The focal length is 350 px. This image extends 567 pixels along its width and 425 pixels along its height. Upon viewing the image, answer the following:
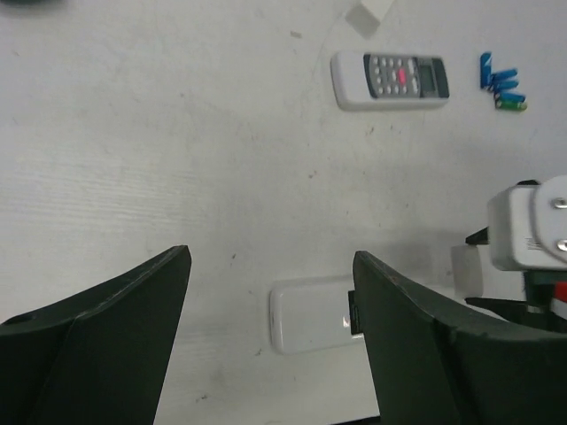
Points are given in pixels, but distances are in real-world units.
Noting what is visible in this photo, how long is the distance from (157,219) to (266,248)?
0.09 meters

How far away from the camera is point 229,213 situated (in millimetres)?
280

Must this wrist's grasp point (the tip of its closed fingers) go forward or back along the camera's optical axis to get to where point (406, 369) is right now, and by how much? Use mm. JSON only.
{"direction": "back", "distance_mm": 63}

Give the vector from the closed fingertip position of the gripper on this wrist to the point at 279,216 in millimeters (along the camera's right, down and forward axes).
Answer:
(3, -17, 146)

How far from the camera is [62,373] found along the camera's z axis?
66 mm

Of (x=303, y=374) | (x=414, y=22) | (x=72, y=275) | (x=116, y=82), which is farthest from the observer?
(x=414, y=22)

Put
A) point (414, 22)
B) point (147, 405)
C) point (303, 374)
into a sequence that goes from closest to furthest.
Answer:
point (147, 405)
point (303, 374)
point (414, 22)

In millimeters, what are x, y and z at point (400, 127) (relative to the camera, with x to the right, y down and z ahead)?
(120, -90, 352)

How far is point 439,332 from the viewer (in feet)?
0.22

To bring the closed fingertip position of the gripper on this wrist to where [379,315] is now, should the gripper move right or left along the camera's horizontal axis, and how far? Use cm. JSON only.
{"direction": "right", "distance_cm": 3.6}

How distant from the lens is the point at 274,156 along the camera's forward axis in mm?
298

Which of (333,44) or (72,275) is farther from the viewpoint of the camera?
(333,44)

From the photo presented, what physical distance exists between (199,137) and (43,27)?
0.423 ft

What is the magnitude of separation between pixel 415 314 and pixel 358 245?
0.799ft

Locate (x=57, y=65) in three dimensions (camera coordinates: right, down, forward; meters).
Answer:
(-0.159, -0.107, 0.244)

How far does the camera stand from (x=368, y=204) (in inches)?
12.95

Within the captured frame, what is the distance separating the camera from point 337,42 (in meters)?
0.33

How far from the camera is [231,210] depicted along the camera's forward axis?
28.1 cm

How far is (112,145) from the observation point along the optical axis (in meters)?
0.25

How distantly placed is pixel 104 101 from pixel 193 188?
3.50 inches

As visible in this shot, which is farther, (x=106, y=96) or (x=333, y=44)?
(x=333, y=44)

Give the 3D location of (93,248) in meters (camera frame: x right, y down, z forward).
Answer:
(-0.132, 0.022, 0.242)

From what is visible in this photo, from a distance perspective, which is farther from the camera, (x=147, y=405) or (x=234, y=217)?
(x=234, y=217)

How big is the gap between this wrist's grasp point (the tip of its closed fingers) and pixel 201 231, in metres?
0.13

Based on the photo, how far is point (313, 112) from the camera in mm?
316

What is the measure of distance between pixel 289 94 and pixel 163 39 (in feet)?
0.36

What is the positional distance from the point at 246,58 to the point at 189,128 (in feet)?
0.27
